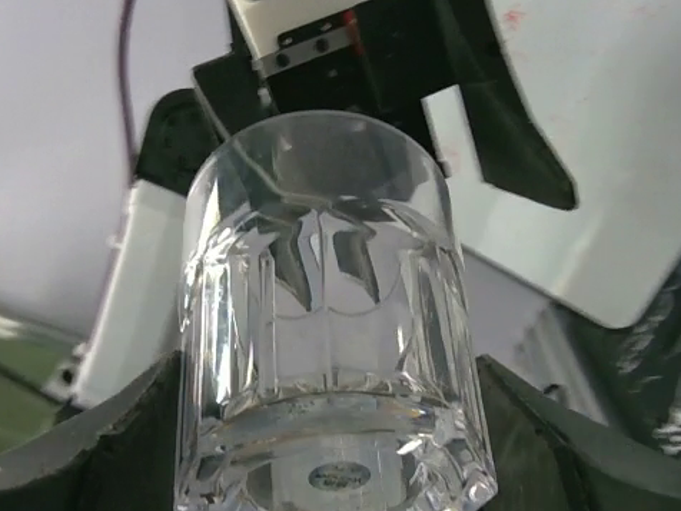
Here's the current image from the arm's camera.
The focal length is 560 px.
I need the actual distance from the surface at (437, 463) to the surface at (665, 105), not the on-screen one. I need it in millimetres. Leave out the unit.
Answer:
471
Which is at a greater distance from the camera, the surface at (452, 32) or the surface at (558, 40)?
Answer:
surface at (558, 40)
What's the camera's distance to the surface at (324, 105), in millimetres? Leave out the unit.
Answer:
273
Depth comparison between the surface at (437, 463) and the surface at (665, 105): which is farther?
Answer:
surface at (665, 105)
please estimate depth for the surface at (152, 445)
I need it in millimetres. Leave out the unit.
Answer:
94
